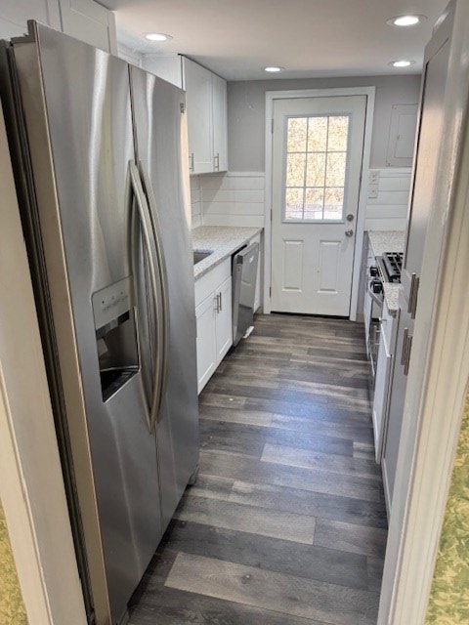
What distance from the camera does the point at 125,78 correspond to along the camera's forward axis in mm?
1206

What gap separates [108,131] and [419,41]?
2229mm

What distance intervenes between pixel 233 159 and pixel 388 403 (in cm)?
300

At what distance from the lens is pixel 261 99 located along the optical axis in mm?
3934

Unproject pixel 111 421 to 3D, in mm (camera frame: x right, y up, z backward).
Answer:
(-363, -322, -1281)

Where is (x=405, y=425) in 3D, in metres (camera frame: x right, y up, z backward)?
(0.36, -0.24, -0.92)

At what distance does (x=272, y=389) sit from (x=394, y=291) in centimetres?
122

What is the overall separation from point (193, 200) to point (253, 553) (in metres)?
3.17

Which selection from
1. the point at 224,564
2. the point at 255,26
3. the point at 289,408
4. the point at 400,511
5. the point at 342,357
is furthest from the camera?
the point at 342,357

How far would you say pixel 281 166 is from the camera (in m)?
4.05

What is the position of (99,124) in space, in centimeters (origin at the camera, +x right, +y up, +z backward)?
(-34, 48, -110)

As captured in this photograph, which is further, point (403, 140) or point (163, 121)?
point (403, 140)

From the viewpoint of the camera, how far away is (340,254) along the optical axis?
164 inches

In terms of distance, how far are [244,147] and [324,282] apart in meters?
1.51

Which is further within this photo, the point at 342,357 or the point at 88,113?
the point at 342,357

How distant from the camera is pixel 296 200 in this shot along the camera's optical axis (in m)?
4.14

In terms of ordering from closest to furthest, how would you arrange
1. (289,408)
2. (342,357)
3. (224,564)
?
(224,564) < (289,408) < (342,357)

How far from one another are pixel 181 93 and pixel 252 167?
264 cm

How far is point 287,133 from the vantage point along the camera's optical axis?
3965 millimetres

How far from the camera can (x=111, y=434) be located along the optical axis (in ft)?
4.22

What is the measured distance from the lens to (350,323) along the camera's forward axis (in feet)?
13.9

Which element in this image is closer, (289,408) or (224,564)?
(224,564)

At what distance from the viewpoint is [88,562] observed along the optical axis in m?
1.32
